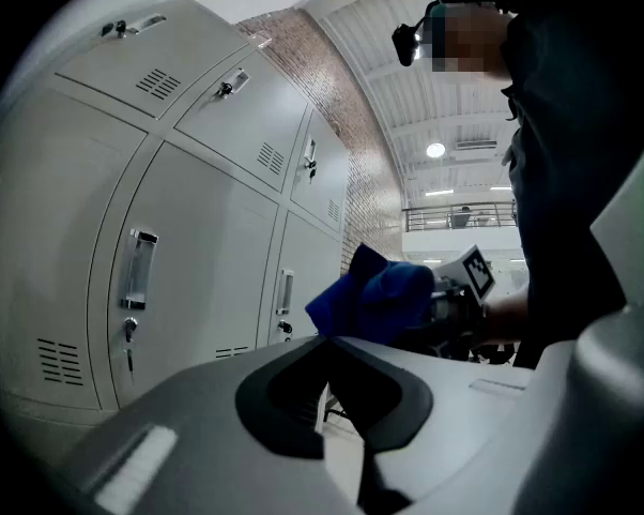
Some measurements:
Q1. is the cloth @ 370,294 closer than 30cm to the camera
A1. yes

Q2. Is it the locker doors @ 187,255 or the surface at 294,160 that's closer to the camera?
A2. the locker doors @ 187,255

Q3. what is distance of the surface at 277,119 to the camera
A3. roughly 35.4cm

Q4. I'd like to know which is nearer the camera: the surface at 251,170 or the surface at 196,186.
A4. the surface at 196,186

Q5. Not the pixel distance, the real one: how far is the locker doors @ 187,255 from the cloth @ 370,294?
A5. roughly 26.7cm

Q6. The surface at 196,186 to the surface at 407,118, how far?
A6. roughly 504.2cm

Q7. Report the depth value at the surface at 339,190.
A7. roughly 62.1cm

Q8. Find the difference in distance from the camera, the surface at 407,118 versus the surface at 288,288.
A8. roughly 266.9cm

